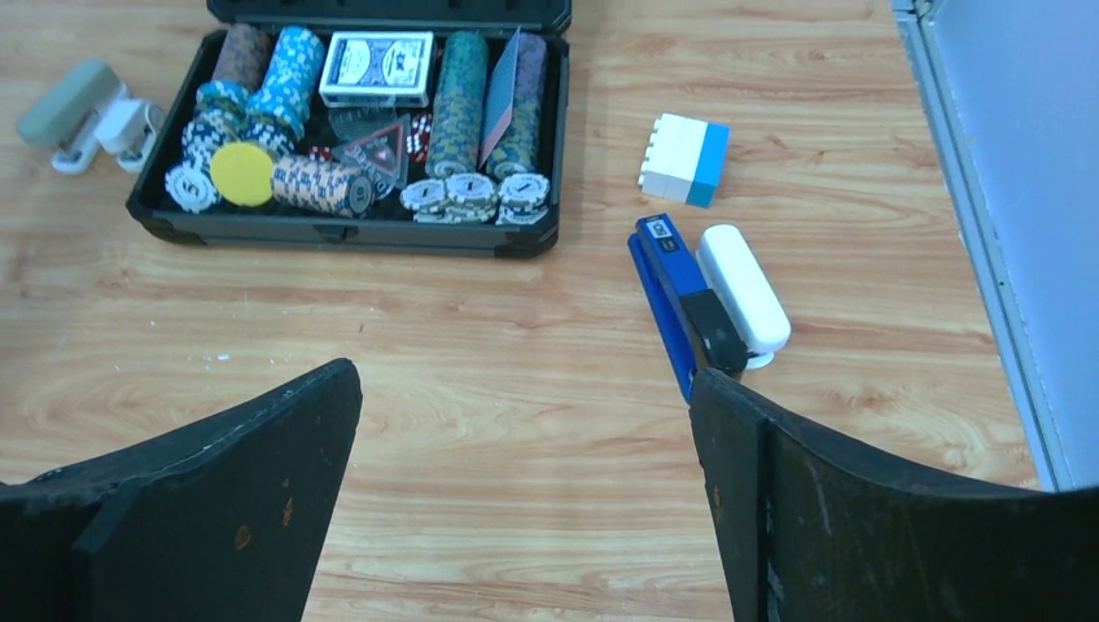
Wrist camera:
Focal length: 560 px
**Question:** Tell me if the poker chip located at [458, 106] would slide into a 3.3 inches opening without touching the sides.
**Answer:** Yep

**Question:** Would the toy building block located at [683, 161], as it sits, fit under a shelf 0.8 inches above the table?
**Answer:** Nope

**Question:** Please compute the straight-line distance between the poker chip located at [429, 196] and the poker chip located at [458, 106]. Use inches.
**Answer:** 3.1 inches

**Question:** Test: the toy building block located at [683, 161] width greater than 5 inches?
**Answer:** Nope

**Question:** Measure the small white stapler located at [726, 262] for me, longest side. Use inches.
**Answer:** 4.1 inches

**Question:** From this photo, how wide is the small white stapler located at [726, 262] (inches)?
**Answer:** 1.4 inches

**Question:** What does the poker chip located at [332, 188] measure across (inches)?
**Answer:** 1.5 inches

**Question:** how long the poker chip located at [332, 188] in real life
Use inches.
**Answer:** 3.0 inches

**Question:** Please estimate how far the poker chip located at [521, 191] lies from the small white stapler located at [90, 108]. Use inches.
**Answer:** 15.9 inches

